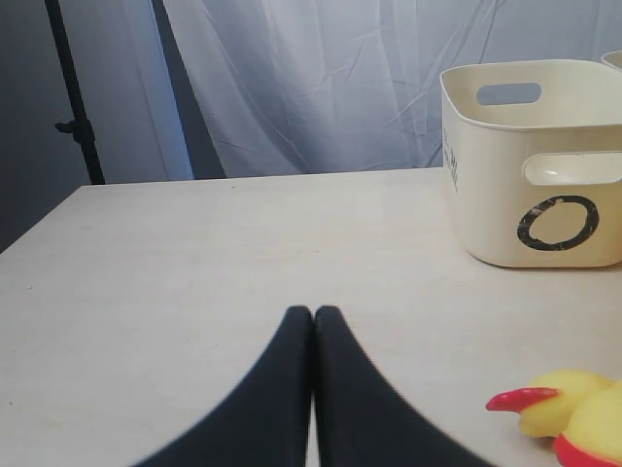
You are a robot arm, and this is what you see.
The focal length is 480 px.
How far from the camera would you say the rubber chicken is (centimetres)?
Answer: 26.4 centimeters.
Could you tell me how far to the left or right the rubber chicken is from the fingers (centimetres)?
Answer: Right 14.1 centimeters.
